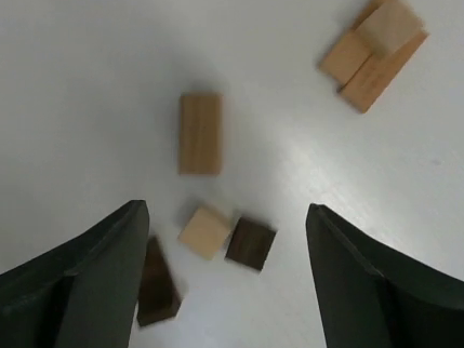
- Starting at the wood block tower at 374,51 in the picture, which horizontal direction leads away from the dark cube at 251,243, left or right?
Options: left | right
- right
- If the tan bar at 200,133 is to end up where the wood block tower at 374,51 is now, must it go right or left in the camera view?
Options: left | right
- right
